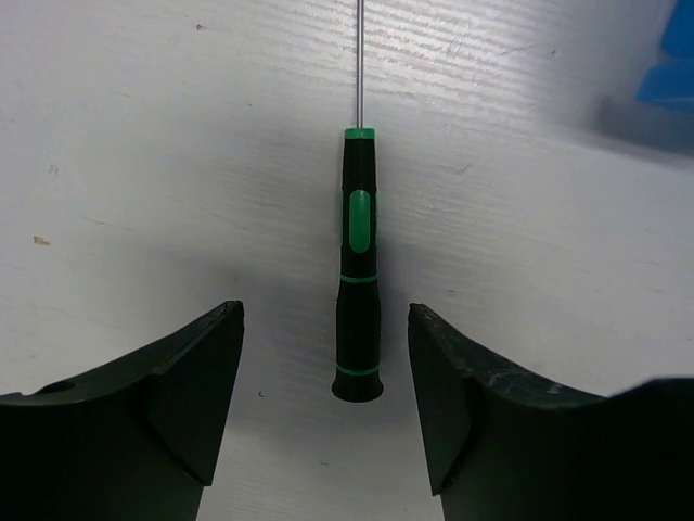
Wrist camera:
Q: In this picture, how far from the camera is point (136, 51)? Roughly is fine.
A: Point (136, 51) sits about 139 millimetres away.
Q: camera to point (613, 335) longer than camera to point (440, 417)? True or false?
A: True.
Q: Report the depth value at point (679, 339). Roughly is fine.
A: Close to 160 millimetres.
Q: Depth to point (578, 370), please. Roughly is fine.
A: I'd estimate 167 millimetres.
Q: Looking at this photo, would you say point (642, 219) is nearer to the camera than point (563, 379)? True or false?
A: True.
